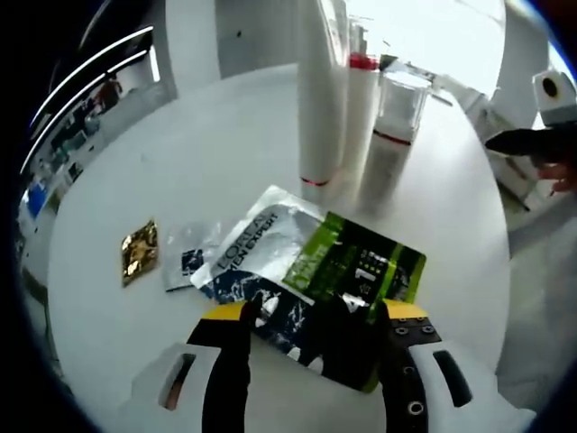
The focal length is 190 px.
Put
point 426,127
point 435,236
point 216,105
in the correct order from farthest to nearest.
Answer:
point 216,105 → point 426,127 → point 435,236

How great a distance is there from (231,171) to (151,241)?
0.123m

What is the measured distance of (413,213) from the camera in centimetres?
17.2

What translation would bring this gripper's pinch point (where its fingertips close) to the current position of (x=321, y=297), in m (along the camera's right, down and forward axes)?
(0.012, 0.000, -0.003)

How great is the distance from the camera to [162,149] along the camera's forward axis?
271 millimetres

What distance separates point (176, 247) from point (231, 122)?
0.888ft

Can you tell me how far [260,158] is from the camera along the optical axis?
8.88 inches

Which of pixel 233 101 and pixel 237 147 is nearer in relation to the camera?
pixel 237 147

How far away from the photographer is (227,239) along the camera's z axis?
15.3 cm

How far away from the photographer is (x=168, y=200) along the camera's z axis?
7.28 inches

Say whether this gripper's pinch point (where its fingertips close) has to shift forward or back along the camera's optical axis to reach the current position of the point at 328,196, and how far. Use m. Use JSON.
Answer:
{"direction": "forward", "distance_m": 0.039}

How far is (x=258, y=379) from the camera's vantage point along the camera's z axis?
90 millimetres

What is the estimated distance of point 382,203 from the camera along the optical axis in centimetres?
14.9

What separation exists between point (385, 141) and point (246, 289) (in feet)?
0.450

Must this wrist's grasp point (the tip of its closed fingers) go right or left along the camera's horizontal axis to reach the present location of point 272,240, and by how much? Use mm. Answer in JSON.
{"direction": "left", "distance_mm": 25}

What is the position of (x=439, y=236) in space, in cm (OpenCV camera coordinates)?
(13.0, 1.4, 15.5)

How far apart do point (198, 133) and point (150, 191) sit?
0.526ft

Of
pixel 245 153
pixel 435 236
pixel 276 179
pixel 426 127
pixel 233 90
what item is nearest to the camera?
pixel 435 236

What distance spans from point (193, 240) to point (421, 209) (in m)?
0.227

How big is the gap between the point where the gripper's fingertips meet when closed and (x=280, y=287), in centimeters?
1.7

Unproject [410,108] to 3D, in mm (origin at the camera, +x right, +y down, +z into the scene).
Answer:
(62, -68, 88)

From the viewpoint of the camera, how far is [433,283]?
128mm

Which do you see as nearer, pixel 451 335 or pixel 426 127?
pixel 451 335

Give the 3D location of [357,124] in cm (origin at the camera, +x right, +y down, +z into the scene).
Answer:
(4.3, -8.3, 14.4)

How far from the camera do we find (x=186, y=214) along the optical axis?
0.172 m

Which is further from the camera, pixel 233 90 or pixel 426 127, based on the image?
pixel 233 90

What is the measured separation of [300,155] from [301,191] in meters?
0.042
